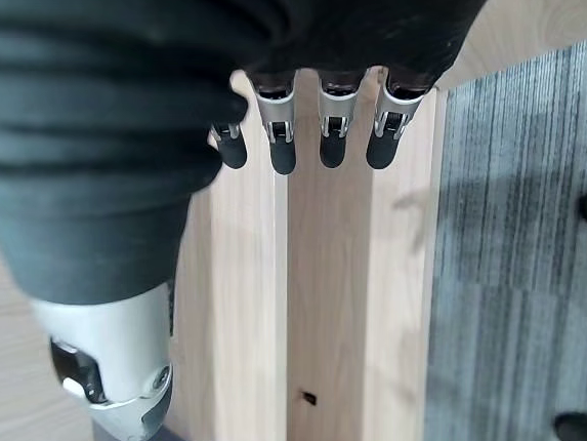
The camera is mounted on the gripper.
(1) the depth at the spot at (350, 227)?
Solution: 67.1 centimetres
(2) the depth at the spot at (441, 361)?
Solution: 65.6 centimetres
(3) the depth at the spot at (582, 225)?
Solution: 52.8 centimetres
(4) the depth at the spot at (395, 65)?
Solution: 9.5 centimetres
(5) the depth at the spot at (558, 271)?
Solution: 54.7 centimetres
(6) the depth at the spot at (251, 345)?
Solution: 32.7 centimetres
